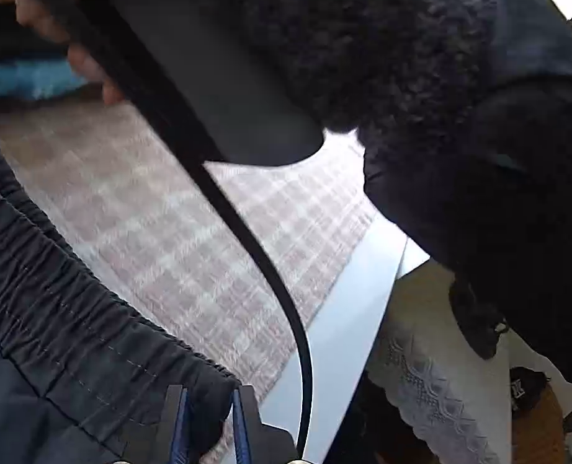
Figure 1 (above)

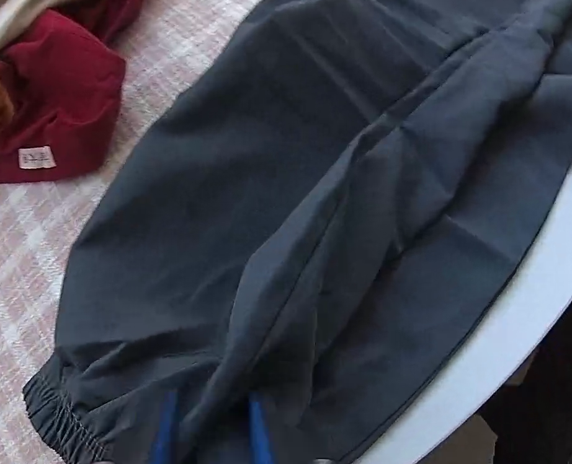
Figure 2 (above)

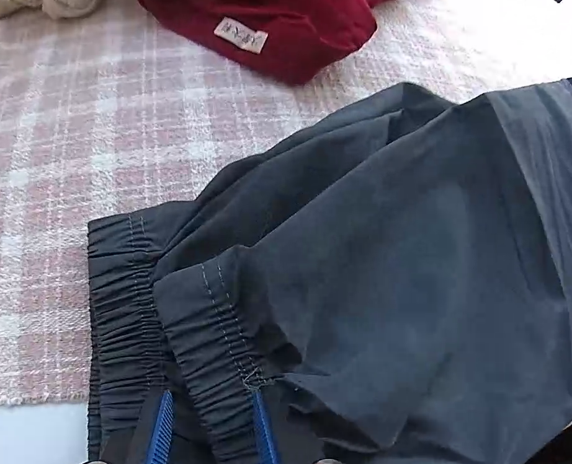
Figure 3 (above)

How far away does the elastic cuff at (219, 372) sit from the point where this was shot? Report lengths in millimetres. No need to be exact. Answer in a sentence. The camera is 122 mm from the elastic cuff at (219, 372).
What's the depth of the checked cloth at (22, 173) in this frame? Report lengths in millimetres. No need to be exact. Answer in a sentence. It's about 159 mm away.
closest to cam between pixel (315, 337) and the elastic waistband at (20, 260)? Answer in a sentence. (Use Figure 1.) That's the elastic waistband at (20, 260).
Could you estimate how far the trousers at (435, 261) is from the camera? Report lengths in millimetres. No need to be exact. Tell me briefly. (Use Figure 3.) Maybe 161 mm.
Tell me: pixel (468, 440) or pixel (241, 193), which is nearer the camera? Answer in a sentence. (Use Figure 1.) I'd say pixel (241, 193).
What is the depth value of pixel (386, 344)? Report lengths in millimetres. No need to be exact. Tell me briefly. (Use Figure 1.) About 737 mm from the camera.
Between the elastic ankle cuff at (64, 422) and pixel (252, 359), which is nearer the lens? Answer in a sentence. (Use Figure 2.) It looks like pixel (252, 359) is nearer.
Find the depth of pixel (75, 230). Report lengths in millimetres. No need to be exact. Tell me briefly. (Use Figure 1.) Roughly 223 mm from the viewpoint.
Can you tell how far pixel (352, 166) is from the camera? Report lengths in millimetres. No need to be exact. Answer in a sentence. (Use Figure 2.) Its depth is about 160 mm.
